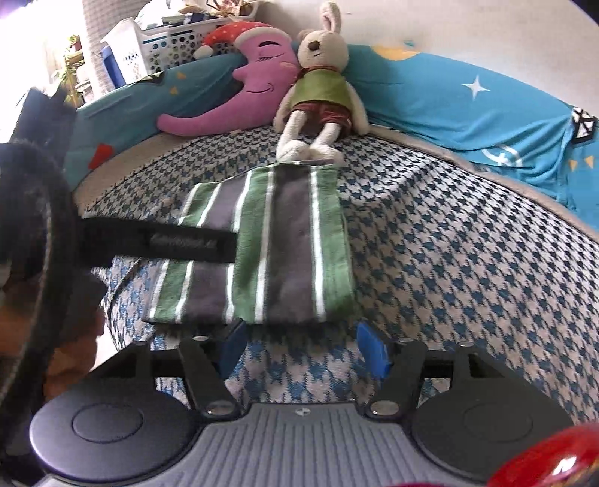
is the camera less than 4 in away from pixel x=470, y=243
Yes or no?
no
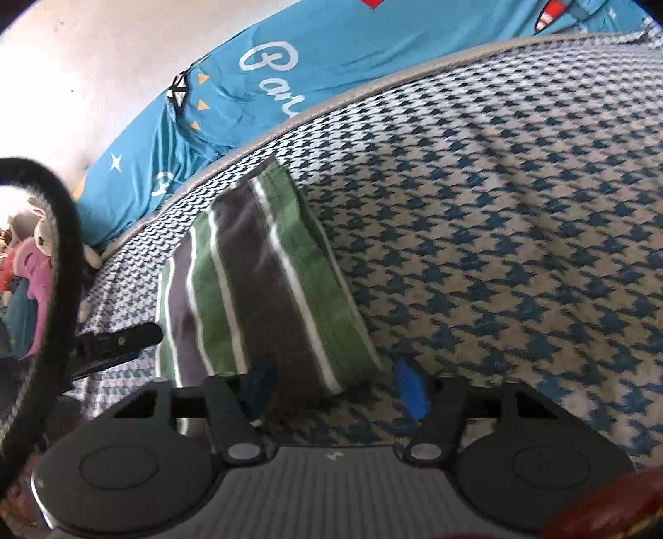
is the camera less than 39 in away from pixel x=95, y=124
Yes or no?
yes
